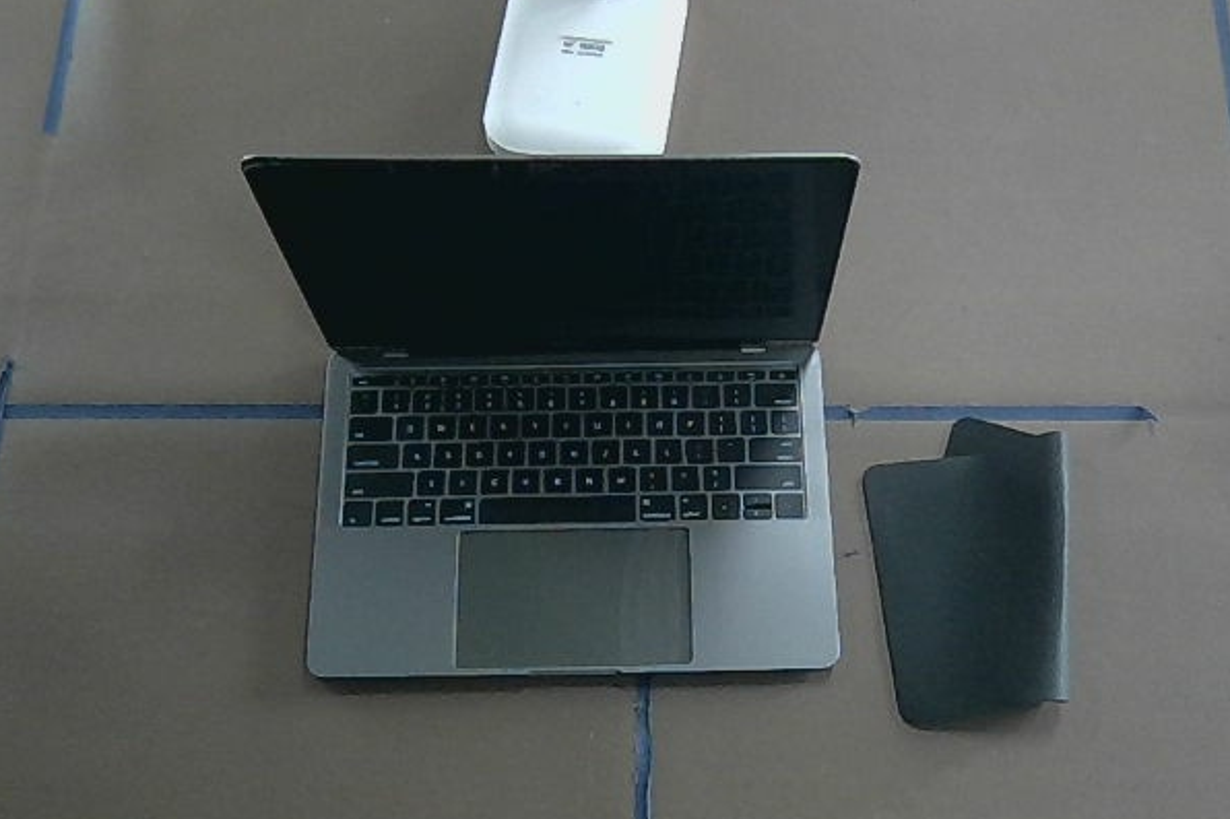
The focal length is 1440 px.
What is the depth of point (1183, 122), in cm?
98.0
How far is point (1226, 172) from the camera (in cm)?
96.7
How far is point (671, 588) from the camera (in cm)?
85.1
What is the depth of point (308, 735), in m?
0.823
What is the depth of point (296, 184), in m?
0.942
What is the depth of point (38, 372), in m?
0.900
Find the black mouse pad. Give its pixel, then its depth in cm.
(973, 537), 86.2 cm
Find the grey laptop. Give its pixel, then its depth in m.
(572, 421), 0.890 m
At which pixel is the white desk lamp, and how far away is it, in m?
(585, 58), 0.969 m
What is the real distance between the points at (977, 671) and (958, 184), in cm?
34.4
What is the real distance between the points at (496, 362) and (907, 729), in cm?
33.7
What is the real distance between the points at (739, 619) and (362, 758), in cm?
23.0
